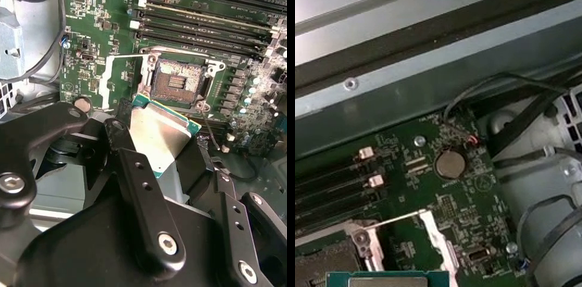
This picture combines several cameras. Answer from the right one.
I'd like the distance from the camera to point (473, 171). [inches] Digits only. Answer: 12.6
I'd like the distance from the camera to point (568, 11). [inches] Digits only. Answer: 7.2
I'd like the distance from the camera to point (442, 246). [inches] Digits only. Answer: 11.0
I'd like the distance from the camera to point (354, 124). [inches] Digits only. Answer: 10.4
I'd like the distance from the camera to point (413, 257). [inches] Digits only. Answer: 11.9
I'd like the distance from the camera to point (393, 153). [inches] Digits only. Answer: 12.3
